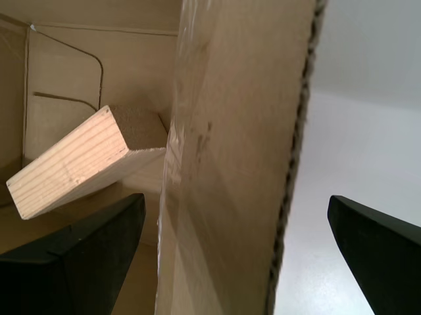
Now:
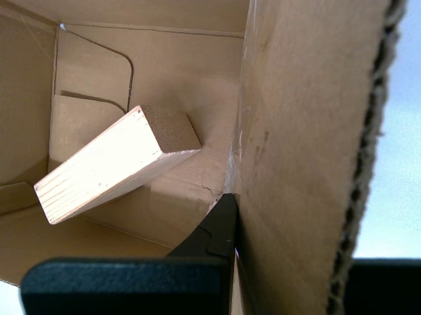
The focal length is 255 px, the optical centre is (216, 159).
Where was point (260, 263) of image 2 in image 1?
on the gripper
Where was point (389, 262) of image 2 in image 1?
on the gripper
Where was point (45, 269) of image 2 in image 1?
on the gripper
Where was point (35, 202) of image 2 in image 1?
[10, 201]
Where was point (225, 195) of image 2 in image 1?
on the gripper
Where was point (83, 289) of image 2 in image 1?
on the gripper
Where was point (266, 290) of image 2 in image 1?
on the gripper
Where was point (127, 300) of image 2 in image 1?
on the gripper
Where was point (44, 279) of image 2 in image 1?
on the gripper
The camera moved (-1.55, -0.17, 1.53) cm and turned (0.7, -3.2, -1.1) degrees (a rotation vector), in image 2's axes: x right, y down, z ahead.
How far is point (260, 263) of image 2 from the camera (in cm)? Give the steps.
Same point in image 1: it moves with the camera, so can't triangulate
Depth ≈ 6.9 cm
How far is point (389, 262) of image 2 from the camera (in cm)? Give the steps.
Same point in image 1: it moves with the camera, so can't triangulate
Depth ≈ 3.4 cm
